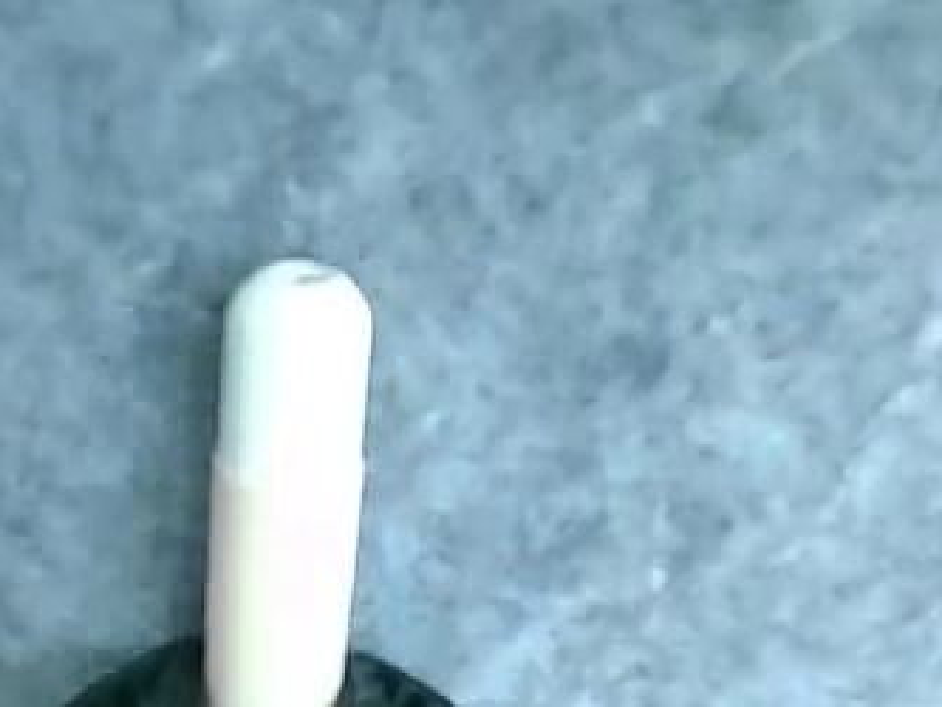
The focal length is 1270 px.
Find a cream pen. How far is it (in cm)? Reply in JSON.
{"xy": [292, 419], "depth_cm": 10.3}
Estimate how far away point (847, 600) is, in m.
0.11
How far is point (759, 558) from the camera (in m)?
0.11
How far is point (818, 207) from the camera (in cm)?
9.7
